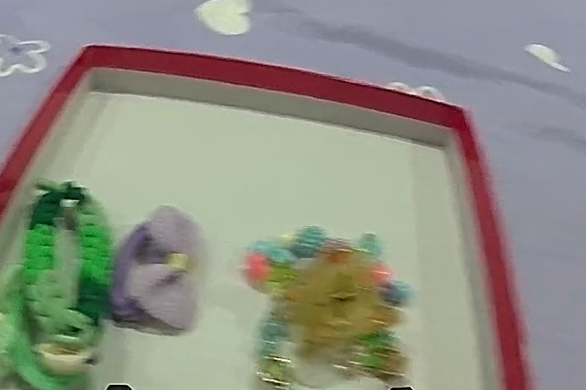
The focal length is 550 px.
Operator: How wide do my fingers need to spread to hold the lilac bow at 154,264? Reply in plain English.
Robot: My estimate is 31 mm.
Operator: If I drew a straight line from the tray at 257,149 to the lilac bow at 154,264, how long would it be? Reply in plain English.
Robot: Around 96 mm, point to point.
